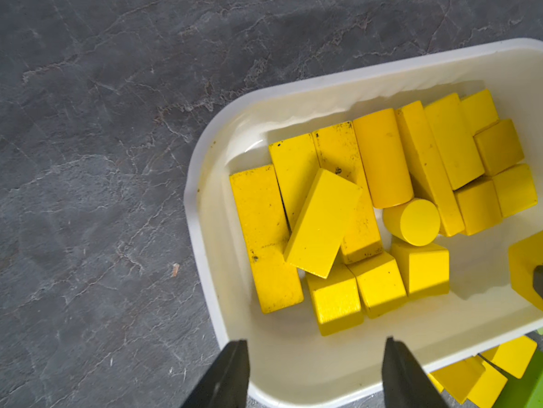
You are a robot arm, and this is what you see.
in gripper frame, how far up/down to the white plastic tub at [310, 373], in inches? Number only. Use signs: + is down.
3.4
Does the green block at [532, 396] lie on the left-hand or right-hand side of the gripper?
right
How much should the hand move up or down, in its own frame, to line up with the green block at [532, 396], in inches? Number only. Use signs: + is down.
6.0
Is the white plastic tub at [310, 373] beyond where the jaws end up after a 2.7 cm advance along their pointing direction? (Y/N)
Y.
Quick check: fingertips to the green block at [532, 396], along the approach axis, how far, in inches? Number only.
3.1
